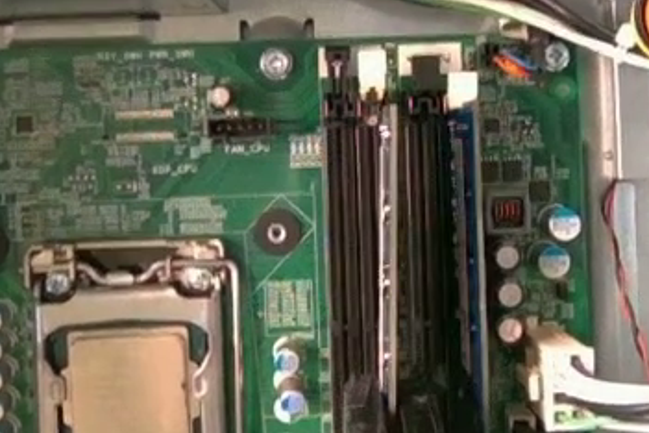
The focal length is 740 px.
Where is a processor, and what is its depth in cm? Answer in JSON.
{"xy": [130, 385], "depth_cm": 18.2}
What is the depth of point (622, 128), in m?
0.20
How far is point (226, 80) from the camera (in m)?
0.19
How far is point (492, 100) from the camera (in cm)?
19.2
